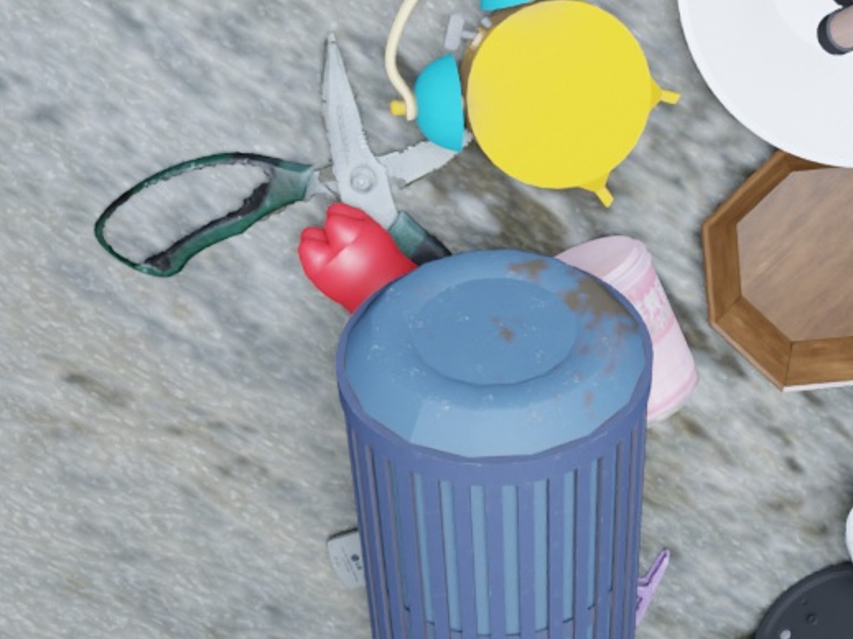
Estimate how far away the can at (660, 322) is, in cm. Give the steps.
Opposite edges: (587, 241), (680, 407)
True size ≈ 9.1 cm
Size in the image = sqrt((680 - 587)^2 + (407 - 241)^2) = 190 px
Focal length ≈ 1510 px
Depth = focal length * true size / size in the image = 1510 * 9.1 / 190 = 72.3 cm
